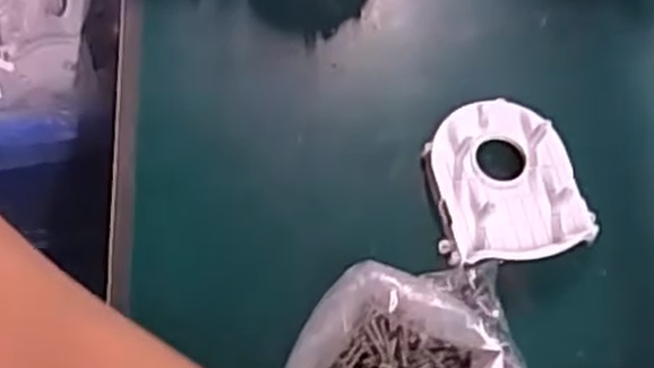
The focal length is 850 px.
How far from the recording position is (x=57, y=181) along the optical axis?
0.57m

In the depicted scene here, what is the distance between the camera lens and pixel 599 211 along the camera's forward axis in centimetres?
42.3

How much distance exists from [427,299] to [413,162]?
3.36 inches

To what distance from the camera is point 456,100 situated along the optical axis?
439mm

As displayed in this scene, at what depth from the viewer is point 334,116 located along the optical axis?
434 mm

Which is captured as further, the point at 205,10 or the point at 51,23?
the point at 51,23

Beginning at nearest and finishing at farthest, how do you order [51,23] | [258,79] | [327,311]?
[327,311], [258,79], [51,23]

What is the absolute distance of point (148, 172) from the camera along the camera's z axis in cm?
41.5

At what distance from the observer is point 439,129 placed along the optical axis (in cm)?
42.6

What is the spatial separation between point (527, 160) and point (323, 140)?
97mm

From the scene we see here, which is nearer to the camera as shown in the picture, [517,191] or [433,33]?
[517,191]

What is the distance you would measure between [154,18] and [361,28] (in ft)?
0.36

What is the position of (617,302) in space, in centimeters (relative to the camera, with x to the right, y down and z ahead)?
(13.1, 5.5, 40.5)

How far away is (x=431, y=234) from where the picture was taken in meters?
0.41

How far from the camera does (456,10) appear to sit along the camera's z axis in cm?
47.0

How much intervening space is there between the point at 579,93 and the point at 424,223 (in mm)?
108

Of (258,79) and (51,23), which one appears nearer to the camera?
(258,79)

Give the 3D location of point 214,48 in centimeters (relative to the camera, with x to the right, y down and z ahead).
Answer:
(-6.0, -7.1, 45.1)

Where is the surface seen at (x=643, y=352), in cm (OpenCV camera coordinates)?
(13.9, 7.6, 39.2)

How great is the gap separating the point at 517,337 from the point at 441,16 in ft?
0.58

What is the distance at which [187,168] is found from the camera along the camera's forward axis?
1.373 feet

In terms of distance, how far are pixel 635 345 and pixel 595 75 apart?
0.453 feet

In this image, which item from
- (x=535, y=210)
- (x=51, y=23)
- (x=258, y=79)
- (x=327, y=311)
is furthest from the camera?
(x=51, y=23)
